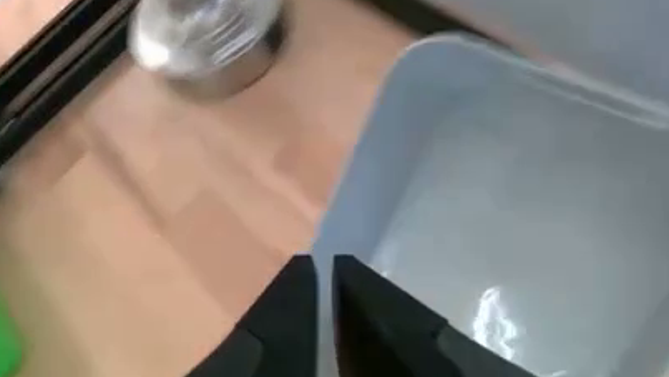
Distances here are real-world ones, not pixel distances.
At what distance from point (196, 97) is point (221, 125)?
3.5cm

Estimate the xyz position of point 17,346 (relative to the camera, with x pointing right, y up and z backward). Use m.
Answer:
(-0.229, -0.114, -0.357)

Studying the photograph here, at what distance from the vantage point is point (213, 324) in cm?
34.4

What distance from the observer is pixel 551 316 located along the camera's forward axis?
0.254 m

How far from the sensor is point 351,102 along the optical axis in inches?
15.68

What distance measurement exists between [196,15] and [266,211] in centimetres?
16.3

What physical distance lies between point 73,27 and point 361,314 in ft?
1.587

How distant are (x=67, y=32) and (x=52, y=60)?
0.030 meters

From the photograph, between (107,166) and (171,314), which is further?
(107,166)

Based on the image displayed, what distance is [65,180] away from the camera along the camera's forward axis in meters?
0.417

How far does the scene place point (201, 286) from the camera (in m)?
0.358

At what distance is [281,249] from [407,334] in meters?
0.292

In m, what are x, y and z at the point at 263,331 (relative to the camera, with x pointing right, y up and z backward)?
(-0.010, -0.019, -0.069)

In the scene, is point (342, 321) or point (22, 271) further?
point (22, 271)

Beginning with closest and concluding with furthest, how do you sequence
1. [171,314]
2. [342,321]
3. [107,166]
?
[342,321] → [171,314] → [107,166]

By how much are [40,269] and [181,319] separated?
13.0 centimetres

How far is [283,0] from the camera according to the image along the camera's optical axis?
0.454 meters

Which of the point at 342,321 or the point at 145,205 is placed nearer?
the point at 342,321

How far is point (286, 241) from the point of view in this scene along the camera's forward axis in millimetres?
360

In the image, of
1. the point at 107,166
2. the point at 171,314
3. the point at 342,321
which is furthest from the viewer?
the point at 107,166

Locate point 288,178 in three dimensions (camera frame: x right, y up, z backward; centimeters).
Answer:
(-3.5, 0.7, -38.1)

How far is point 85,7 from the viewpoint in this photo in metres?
0.465

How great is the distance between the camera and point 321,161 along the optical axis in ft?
1.250
